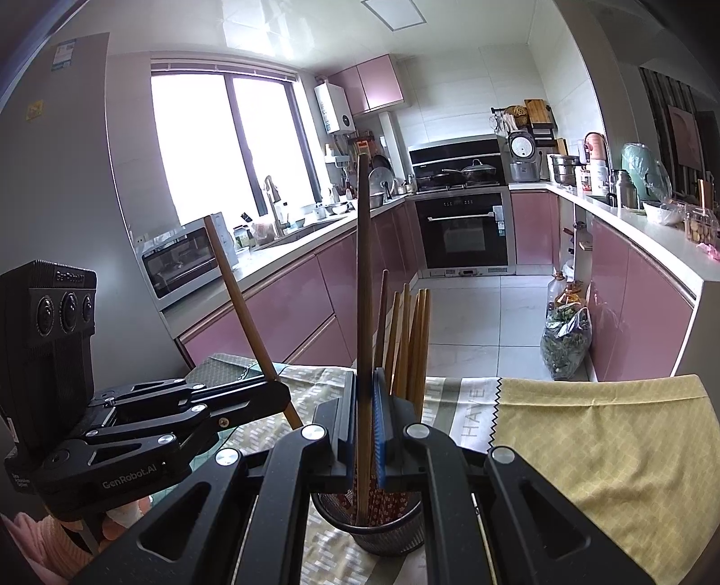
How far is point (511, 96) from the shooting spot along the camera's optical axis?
173.3cm

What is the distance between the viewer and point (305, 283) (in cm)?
116.0

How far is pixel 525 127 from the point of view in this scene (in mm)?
1801

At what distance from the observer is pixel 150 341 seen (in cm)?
50.6

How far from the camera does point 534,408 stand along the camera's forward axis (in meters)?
0.263

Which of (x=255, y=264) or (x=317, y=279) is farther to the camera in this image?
(x=317, y=279)

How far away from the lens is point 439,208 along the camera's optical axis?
7.119 ft

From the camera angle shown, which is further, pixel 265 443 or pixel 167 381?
pixel 265 443

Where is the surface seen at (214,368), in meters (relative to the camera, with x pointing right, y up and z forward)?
(-0.318, -0.122, 0.531)

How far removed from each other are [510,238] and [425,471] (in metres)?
2.399

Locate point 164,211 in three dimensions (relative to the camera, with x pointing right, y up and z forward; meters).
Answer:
(-0.965, 0.493, 1.031)

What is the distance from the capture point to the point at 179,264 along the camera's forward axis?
2.707 ft

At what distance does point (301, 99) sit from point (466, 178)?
164.5 centimetres

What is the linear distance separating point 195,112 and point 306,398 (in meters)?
1.860

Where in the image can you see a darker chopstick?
(363, 288)

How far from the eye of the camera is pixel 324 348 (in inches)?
49.85

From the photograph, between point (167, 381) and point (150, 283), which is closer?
point (167, 381)

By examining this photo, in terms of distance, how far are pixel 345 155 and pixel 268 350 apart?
2.144m
